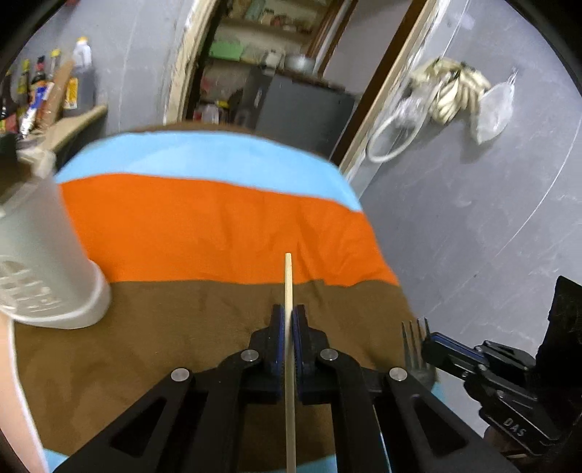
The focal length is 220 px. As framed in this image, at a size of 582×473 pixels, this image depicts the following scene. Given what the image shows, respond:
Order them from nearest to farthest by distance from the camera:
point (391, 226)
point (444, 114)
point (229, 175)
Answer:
1. point (229, 175)
2. point (444, 114)
3. point (391, 226)

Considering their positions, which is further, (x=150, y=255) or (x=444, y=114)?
(x=444, y=114)

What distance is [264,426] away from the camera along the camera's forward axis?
4.77 inches

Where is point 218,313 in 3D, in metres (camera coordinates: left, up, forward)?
(0.056, -0.048, 0.172)

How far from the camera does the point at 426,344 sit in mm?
122

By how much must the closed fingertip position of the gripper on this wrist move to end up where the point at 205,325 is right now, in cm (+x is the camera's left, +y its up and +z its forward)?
(6.3, -2.1, 3.0)

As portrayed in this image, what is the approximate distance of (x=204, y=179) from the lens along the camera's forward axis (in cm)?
27.1

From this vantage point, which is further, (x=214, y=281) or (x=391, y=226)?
(x=391, y=226)

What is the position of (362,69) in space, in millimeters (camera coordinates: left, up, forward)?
(-431, 1056, 907)

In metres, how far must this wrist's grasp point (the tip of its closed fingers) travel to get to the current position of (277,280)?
0.08

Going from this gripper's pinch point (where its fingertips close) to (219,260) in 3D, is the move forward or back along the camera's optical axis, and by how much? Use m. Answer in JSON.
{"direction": "forward", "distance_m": 0.076}

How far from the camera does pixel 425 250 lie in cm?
66.7

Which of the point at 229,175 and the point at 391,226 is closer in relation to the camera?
the point at 229,175

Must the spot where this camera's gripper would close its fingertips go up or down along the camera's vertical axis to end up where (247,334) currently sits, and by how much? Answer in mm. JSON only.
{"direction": "down", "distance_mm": 29}

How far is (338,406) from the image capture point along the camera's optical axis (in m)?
0.06

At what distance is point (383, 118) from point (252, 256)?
0.81 meters

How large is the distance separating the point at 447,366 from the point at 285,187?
0.30m

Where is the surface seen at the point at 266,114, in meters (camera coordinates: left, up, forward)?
(0.099, 0.661, 0.911)

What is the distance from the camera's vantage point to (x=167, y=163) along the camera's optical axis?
0.27 meters

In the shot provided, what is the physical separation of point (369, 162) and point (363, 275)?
739 millimetres

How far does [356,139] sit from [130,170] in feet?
2.71

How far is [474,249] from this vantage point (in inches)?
19.36

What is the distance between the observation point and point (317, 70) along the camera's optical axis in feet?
4.31

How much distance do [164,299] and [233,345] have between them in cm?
6.8

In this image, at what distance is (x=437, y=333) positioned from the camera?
0.418ft

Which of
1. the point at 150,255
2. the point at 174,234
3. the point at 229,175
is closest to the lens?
the point at 150,255

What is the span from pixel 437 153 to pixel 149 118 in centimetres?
95.1
